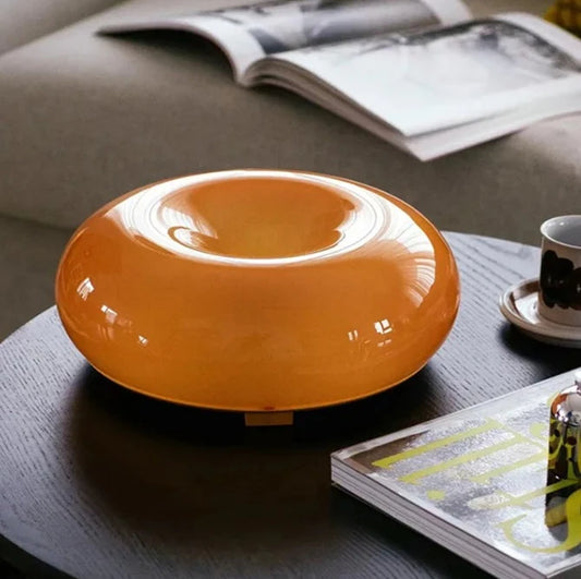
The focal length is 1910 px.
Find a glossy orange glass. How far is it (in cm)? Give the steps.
Location: (258, 291)
Edges: (56, 288), (458, 291)
Size in pixels = sqrt((458 - 56)**2 + (291 - 288)**2) = 402 px
Real size ~ 30.0 cm
Distance from the camera = focal length * real size / size in pixels = 1910 * 30.0 / 402 = 142.5 cm
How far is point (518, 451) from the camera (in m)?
1.351
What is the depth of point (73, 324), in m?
1.456
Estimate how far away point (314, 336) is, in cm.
139.1
